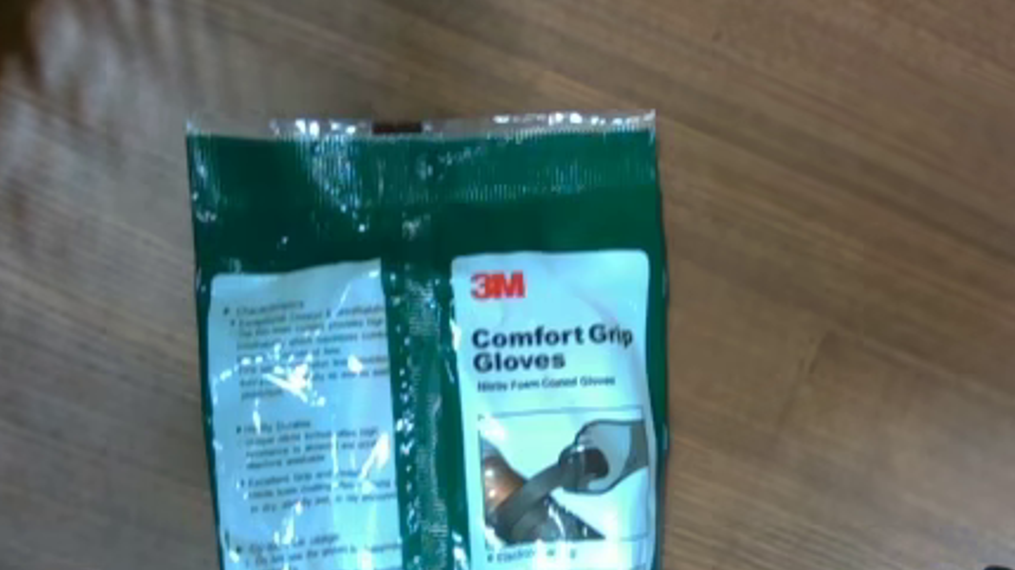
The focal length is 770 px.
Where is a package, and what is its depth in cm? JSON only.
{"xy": [431, 254], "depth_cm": 23.0}
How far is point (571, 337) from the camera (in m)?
0.23
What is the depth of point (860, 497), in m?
0.26
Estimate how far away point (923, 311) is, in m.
0.27
